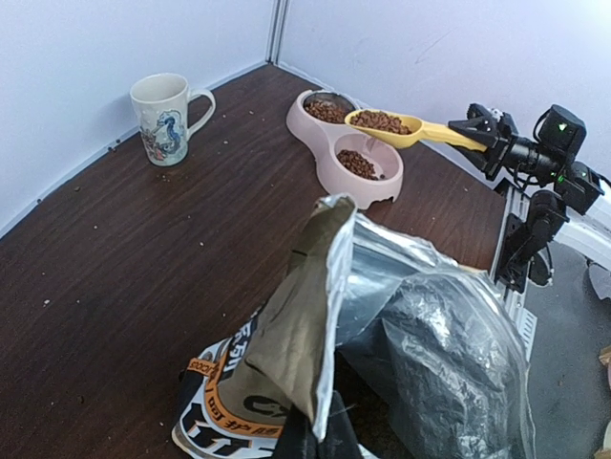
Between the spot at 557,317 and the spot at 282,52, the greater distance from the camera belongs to the spot at 282,52.
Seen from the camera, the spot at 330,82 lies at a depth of 80cm.
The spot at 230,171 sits 53cm from the camera.
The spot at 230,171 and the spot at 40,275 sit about 36cm from each other.
